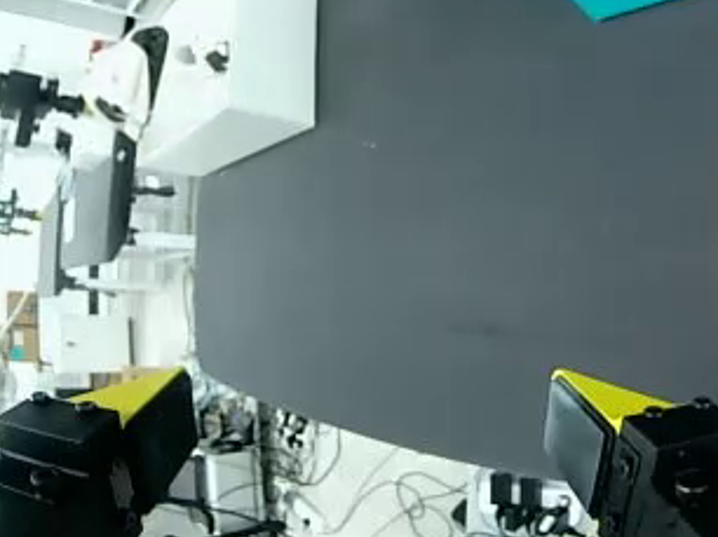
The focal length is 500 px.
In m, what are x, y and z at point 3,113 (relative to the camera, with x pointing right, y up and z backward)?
(-0.552, 0.216, -0.595)

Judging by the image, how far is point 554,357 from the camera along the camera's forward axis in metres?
0.408

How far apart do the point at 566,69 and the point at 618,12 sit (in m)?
0.073

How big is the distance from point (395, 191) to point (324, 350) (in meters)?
0.230

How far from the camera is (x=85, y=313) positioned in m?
3.622

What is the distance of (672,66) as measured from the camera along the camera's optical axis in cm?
32.1

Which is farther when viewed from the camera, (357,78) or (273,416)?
(273,416)

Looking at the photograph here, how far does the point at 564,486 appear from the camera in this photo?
99.9 centimetres

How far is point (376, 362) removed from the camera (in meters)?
0.573

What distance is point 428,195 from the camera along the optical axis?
51.8 centimetres

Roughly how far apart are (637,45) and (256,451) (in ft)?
6.797

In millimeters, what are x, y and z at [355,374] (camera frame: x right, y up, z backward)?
(-5, -129, -598)

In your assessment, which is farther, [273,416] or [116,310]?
[116,310]

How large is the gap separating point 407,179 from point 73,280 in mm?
2858

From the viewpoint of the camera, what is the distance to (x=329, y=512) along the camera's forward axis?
5.944 feet

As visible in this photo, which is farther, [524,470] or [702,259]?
[524,470]

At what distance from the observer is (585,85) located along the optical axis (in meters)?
0.382

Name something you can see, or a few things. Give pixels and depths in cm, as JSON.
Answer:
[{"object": "mat", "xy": [606, 191], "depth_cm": 37.3}, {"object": "shoebox", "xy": [249, 73], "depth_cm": 59.5}]
